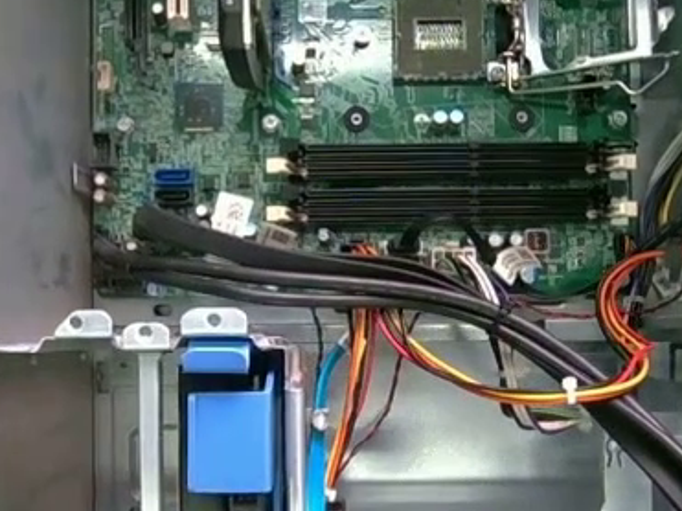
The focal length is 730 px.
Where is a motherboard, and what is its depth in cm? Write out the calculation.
Pixel: (306, 39)
Endpoints: (94, 88), (624, 88)
Size in pixels = 624 - 94 = 530 px
True size ≈ 24.0 cm
Distance = focal length × true size / size in pixels = 730 × 24.0 / 530 = 33.1 cm
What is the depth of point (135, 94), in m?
0.33
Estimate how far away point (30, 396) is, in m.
0.26
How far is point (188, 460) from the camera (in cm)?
18.9
